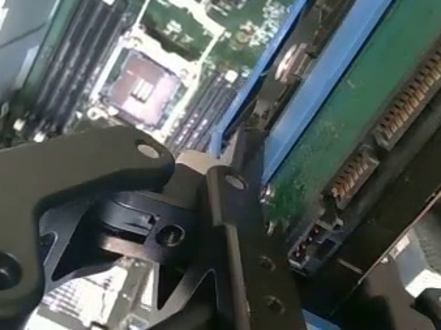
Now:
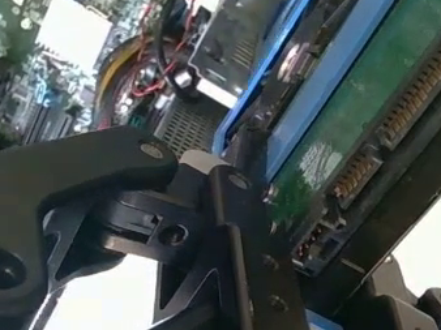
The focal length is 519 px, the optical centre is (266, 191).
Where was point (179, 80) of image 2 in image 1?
hidden
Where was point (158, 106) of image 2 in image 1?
hidden
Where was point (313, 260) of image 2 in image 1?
moved
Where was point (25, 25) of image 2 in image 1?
hidden
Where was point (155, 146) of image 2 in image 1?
on the gripper
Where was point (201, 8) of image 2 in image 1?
out of view
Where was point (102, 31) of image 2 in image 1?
hidden
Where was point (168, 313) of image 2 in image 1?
on the gripper
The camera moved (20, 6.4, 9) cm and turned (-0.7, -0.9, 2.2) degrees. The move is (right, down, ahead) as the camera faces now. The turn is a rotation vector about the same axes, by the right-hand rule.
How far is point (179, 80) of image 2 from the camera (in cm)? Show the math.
In image 1: hidden, so can't triangulate
Depth: about 34.3 cm
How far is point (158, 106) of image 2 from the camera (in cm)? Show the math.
In image 1: hidden, so can't triangulate
Depth: about 38.0 cm
